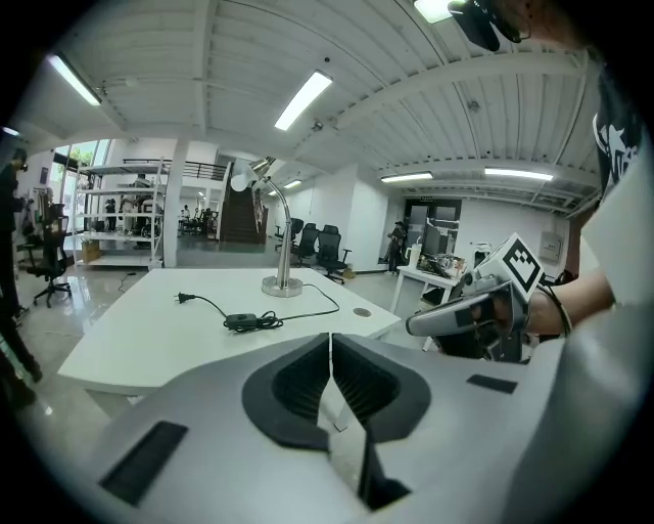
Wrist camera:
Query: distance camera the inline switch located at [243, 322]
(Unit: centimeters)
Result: About 28cm.
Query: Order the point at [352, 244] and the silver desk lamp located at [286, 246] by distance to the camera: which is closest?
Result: The silver desk lamp located at [286, 246].
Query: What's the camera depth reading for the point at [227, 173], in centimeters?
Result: About 501cm.
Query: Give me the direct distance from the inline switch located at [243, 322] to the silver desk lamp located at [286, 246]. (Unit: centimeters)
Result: About 31cm.
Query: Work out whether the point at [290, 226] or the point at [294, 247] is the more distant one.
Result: The point at [294, 247].
